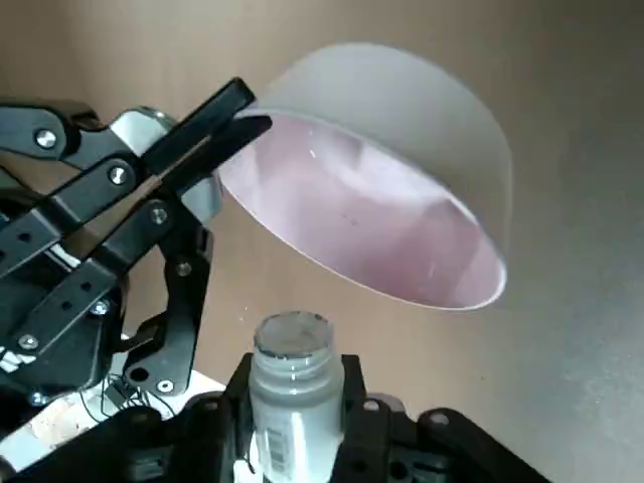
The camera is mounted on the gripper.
Which is closer: the vitamin box seen at (298,419), the pink bowl seen at (403,201)? Answer in a sentence.
=> Pretty sure it's the vitamin box.
Distance, the vitamin box seen at (298,419) to the surface at (438,201)? (Unit: centimeters) Answer in a sentence.
=> I get 12.4 cm.
The surface at (31,303) closer than the surface at (438,201)? (Y/N)
=> Y
Camera-wise, the surface at (576,139) or the surface at (342,246), which is closer? Answer in a sentence.
=> The surface at (342,246) is in front.
